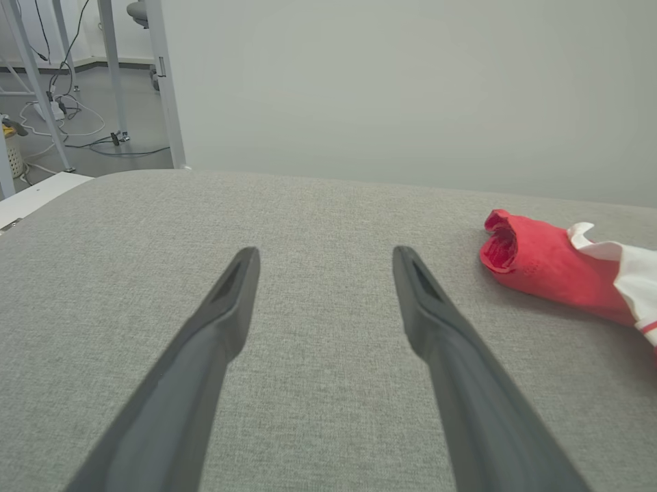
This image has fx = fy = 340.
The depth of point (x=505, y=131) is 61.2cm.
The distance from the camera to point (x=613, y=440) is 19.0cm.
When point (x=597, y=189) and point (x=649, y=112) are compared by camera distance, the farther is point (x=597, y=189).
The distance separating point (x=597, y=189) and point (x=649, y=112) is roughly 15.6cm.
